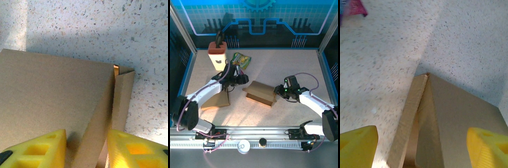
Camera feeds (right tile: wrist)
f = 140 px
Q: can u tell if the box seen at x=458, y=112 is left or right of gripper
A: Right, no doubt.
Q: how far ahead along the gripper direction is the box seen at x=458, y=112
(Unit: cm)
A: 8.5 centimeters or so.
